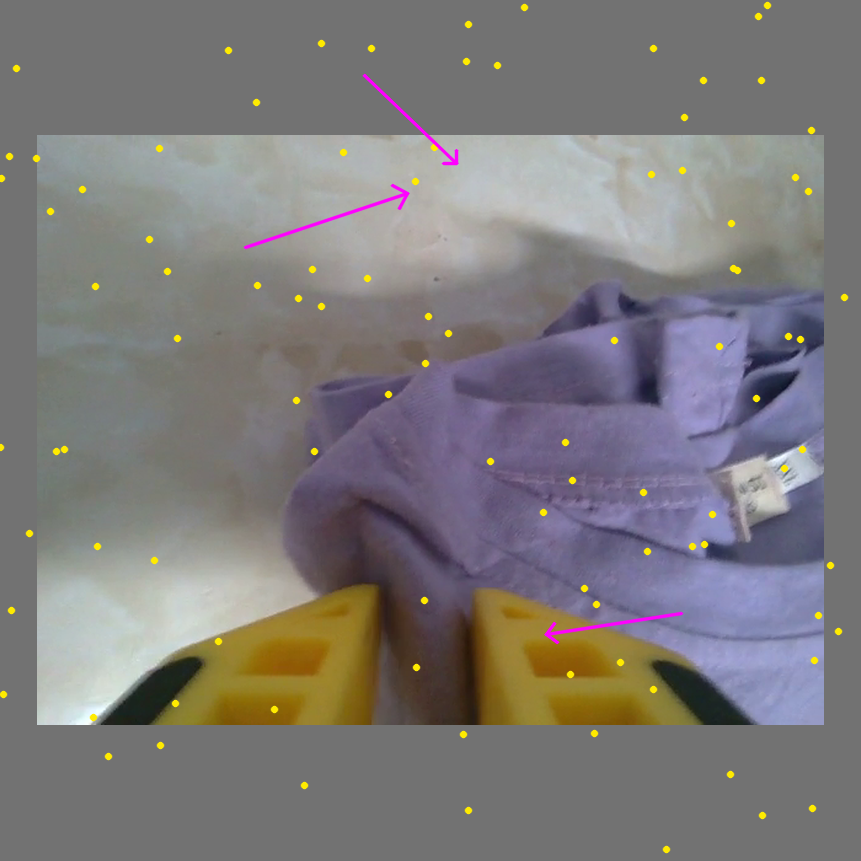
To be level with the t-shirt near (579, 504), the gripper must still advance 15 millimetres.
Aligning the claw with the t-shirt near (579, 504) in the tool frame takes 32 millimetres to the right and 15 millimetres up.
